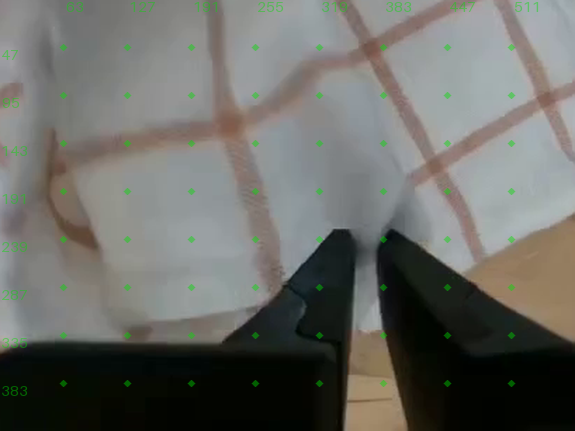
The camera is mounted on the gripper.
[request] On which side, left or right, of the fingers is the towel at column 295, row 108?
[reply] left
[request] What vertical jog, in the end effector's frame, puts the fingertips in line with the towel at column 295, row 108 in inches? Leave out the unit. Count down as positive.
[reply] -0.8
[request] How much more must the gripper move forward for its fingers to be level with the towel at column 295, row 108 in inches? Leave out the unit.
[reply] 2.9
